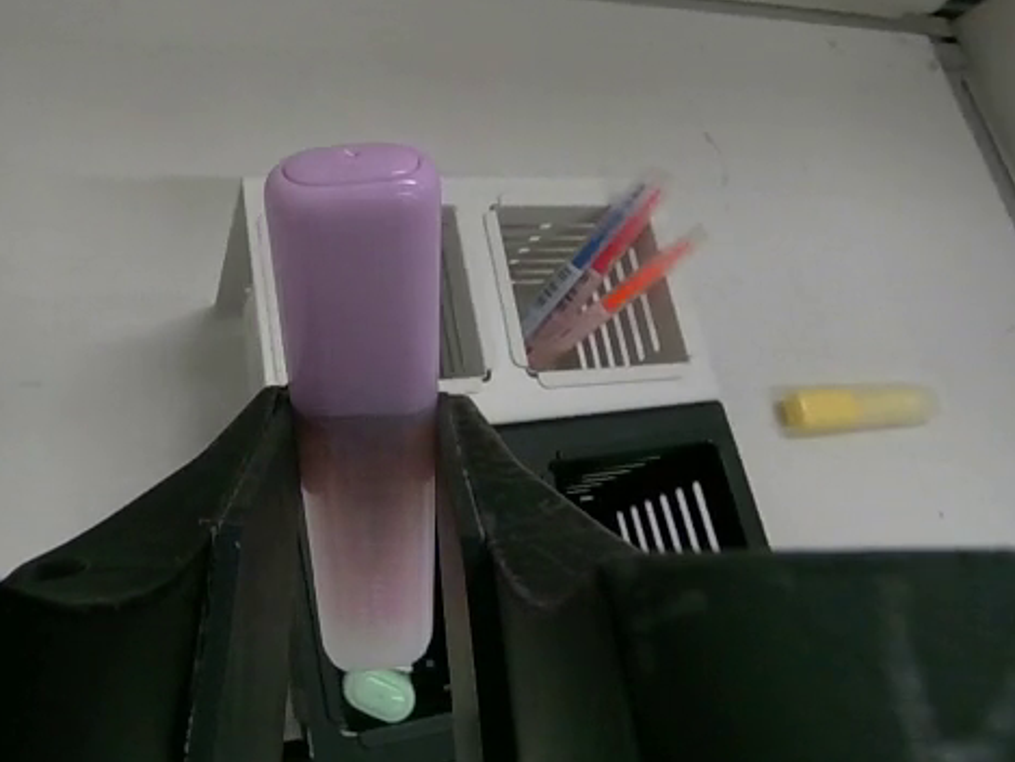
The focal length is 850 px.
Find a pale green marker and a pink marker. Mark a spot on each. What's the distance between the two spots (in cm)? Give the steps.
Pale green marker: at (384, 693), depth ≈ 26.3 cm
Pink marker: at (349, 211), depth ≈ 10.8 cm
Gap across the image ≈ 13.1 cm
Depth gap = 26.3 - 10.8 = 15.5 cm
Total distance = √(gap across the image² + depth gap²) = √(13.1² + 15.5²) = 20.3 cm
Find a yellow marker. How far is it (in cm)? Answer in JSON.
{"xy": [868, 405], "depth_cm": 51.5}
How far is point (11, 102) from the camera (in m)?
0.452
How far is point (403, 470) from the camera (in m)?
0.136
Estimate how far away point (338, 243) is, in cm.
11.0
